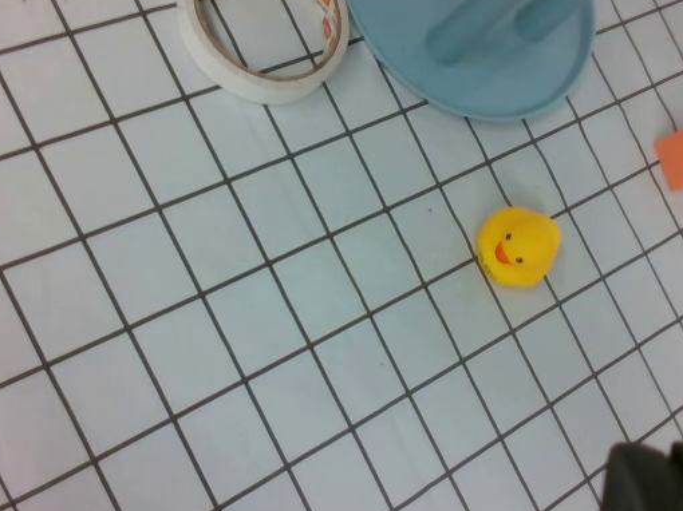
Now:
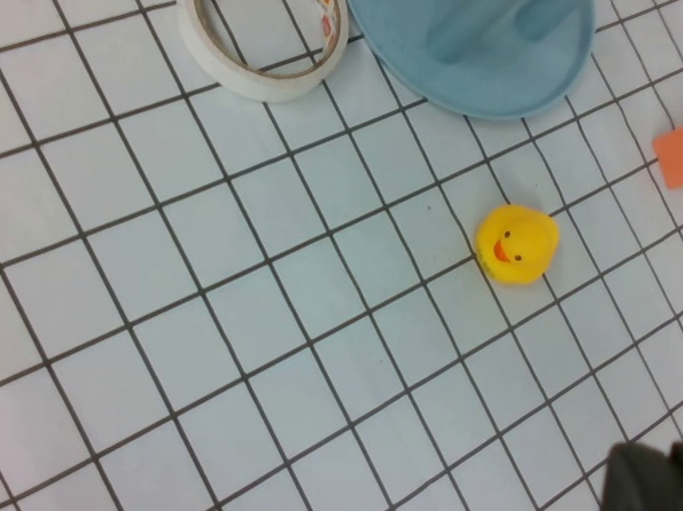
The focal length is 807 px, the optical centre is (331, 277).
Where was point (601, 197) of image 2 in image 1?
[603, 199]
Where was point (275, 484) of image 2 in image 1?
[275, 488]
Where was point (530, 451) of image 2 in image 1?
[532, 454]
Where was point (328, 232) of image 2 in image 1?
[329, 234]
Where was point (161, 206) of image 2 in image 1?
[161, 209]
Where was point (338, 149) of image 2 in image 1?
[338, 151]
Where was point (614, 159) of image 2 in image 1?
[615, 161]
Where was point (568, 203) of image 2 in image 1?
[570, 205]
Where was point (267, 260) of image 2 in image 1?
[267, 262]
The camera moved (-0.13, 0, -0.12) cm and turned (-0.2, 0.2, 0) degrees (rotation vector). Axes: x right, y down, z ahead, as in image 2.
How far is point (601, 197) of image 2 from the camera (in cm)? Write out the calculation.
In image 1: (603, 199)
Lens distortion: small
Corrected for the turn = (603, 199) rotated by (0.2, -0.2, 0) degrees = (600, 196)
Parallax in x = 600 − 601 = -1 px, too small to triangulate
Estimated depth ≈ 53.1 cm
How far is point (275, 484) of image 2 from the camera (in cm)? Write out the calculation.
In image 1: (275, 488)
Lens distortion: small
Corrected for the turn = (275, 488) rotated by (0.2, -0.2, 0) degrees = (272, 485)
Parallax in x = 272 − 275 = -3 px, too small to triangulate
Estimated depth ≈ 40.2 cm
